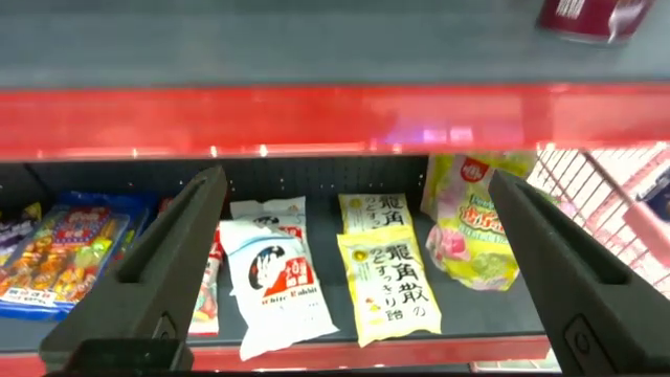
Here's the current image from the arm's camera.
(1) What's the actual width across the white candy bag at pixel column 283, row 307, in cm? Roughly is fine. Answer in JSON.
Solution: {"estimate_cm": 12}
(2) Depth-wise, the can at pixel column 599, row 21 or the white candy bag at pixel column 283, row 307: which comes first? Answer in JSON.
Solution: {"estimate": "can"}
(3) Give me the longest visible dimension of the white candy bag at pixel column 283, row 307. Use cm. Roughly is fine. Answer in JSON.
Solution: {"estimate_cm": 19}
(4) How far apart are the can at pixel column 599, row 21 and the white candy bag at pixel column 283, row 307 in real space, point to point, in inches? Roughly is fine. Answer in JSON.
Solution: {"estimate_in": 18}
